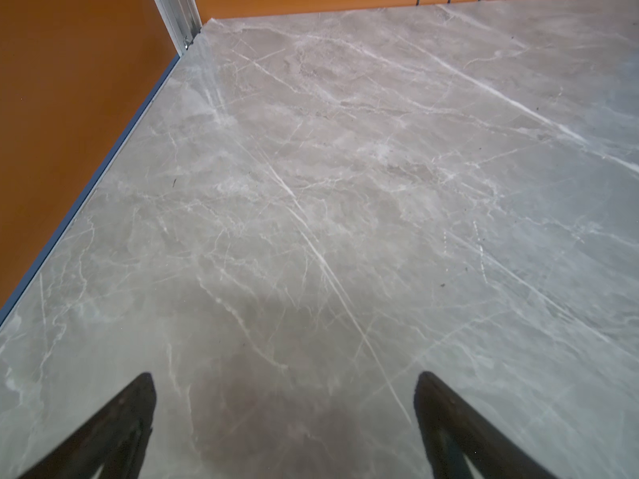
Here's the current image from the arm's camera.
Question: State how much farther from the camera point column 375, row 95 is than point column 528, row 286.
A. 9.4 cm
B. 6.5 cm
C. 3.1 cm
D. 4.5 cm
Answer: A

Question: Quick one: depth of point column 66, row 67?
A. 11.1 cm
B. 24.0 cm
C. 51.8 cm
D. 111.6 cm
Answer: B

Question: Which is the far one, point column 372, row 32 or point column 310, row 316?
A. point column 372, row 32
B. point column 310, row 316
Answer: A

